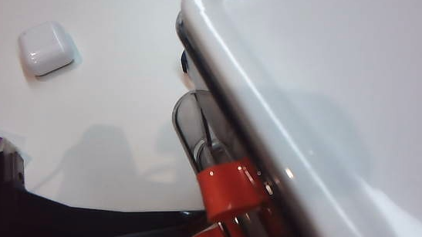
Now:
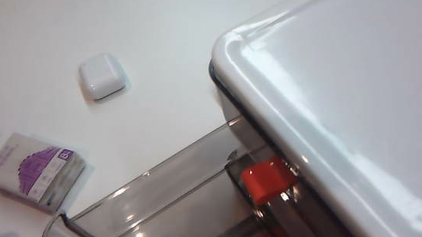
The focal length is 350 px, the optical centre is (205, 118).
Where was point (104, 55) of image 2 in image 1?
[49, 24]
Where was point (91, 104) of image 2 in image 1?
[31, 81]
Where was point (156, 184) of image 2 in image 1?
[106, 180]
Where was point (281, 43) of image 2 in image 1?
out of view
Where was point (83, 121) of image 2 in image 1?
[21, 101]
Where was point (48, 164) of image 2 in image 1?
out of view
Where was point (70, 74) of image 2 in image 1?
[9, 45]
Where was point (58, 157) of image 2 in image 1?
out of view
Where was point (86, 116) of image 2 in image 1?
[25, 95]
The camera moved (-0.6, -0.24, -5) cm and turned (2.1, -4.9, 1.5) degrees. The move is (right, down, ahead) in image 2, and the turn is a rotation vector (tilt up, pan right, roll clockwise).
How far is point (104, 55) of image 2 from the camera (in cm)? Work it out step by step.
Match in image 1: (49, 24)
Lens distortion: small
Corrected for the turn = (49, 24) rotated by (-2.1, 4.9, -1.5) degrees = (83, 44)
Parallax in x = 83 - 104 = -21 px
Pixels from centre = 83 - 205 = -122 px
Depth = (focal length * move right - pixels from centre * move ahead) / parallax = (350 * (-0.6) - (-122) * (-5)) / (-21) = (-210 - 610) / (-21) = -820 / (-21) = 39.0 cm
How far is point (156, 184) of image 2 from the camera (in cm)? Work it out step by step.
Match in image 1: (106, 180)
Lens distortion: small
Corrected for the turn = (106, 180) rotated by (-2.1, 4.9, -1.5) degrees = (139, 194)
Parallax in x = 139 - 156 = -17 px
Pixels from centre = 139 - 205 = -66 px
Depth = (focal length * move right - pixels from centre * move ahead) / parallax = (350 * (-0.6) - (-66) * (-5)) / (-17) = (-210 - 330) / (-17) = -540 / (-17) = 31.8 cm
